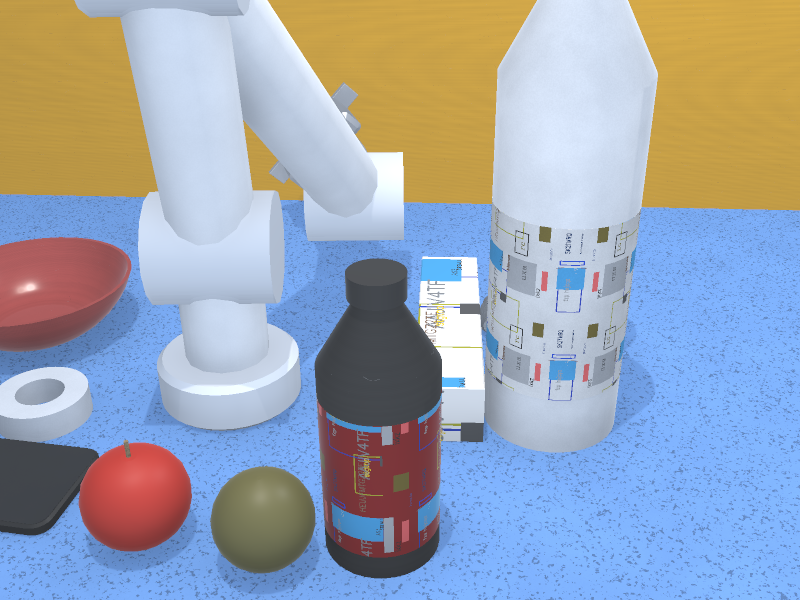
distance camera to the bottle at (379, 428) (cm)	43.2
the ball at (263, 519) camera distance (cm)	45.2
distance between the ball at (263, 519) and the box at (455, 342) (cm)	20.8
